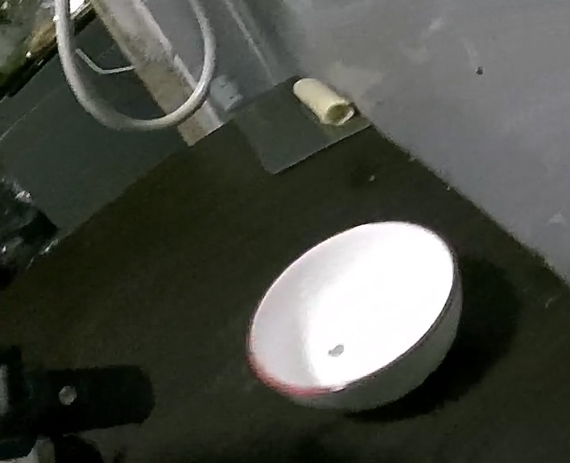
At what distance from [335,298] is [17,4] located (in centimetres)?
203.1

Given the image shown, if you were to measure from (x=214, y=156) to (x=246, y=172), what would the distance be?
0.075 m

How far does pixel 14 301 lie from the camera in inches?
21.99

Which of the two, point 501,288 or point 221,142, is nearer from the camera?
point 501,288

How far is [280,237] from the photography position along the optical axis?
365 mm

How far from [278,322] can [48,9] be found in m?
1.310

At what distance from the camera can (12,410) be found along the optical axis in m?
0.128

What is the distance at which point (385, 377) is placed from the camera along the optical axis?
190 millimetres

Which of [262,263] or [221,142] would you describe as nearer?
[262,263]

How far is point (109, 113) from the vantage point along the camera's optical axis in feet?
2.266

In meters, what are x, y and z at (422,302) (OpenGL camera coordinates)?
(0.054, -0.027, -0.225)

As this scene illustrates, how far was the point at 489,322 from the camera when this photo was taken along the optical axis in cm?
23.0

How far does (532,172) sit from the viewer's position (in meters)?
0.215

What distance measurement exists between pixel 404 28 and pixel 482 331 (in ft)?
0.463

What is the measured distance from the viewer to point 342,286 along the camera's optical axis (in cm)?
25.5

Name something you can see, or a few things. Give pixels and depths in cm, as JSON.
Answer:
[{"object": "white bowl", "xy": [359, 318], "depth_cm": 24.9}, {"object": "dark table", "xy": [191, 378], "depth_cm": 30.4}]

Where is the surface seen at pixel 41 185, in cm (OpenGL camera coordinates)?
(-52.9, 12.1, -120.9)

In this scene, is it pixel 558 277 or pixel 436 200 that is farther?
pixel 436 200
